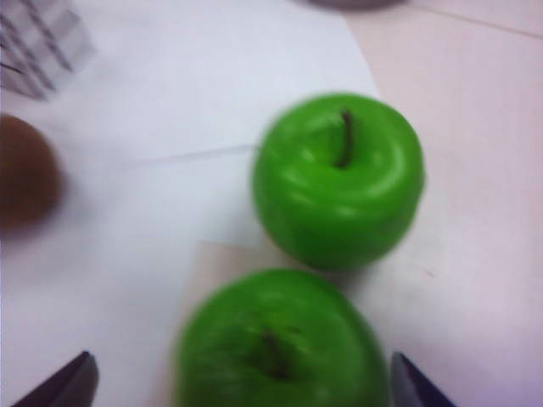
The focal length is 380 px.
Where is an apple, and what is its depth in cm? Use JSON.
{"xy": [338, 173], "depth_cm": 15.6}
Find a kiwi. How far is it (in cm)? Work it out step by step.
Position in the image: (30, 182)
Endpoints: (30, 125), (30, 223)
Span in the image = 223 - 125 = 98 px
Real span ≈ 5.0 cm
Distance = focal length × real span / span in the image = 380 × 5.0 / 98 = 19.4 cm
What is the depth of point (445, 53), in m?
0.290
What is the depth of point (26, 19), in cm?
22.3
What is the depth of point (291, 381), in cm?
12.2
